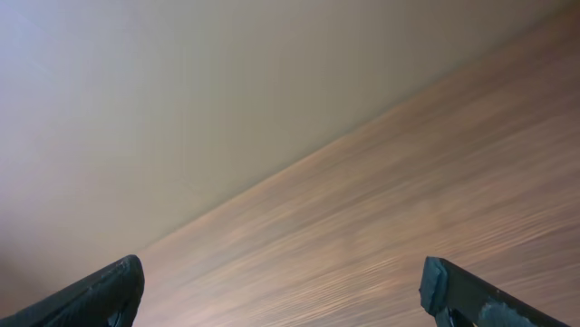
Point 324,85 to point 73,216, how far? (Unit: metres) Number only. 0.720
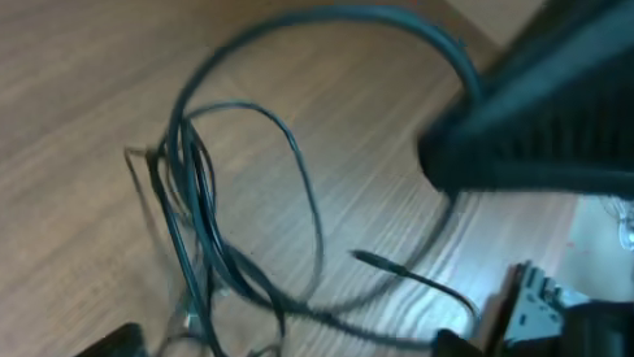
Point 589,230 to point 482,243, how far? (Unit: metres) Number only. 1.826
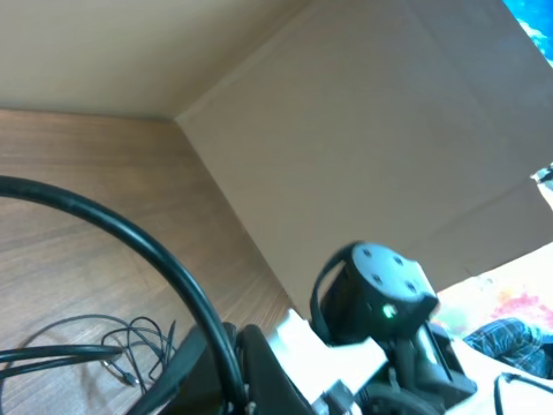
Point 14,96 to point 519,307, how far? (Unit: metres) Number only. 2.381
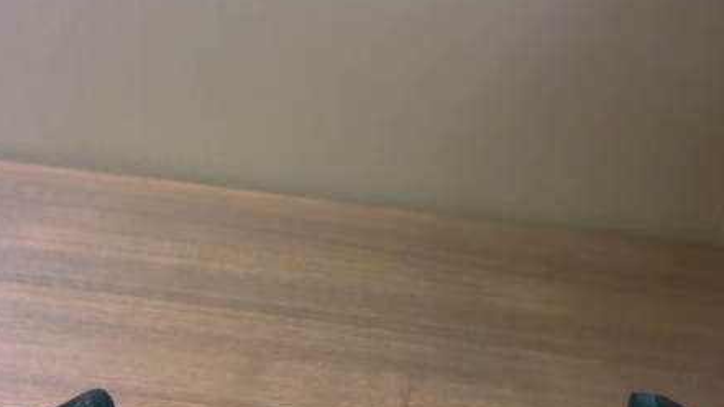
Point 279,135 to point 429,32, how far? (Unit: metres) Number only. 0.202
